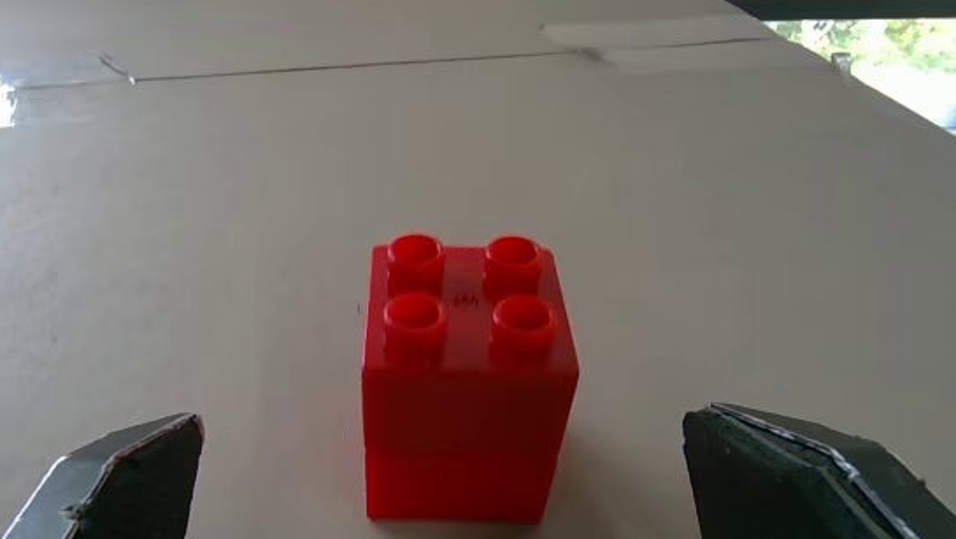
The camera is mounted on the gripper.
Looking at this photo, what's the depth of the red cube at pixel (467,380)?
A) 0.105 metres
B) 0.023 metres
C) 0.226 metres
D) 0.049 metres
A)
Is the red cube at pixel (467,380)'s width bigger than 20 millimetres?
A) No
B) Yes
B)
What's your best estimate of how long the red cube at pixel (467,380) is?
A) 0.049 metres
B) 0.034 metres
A)
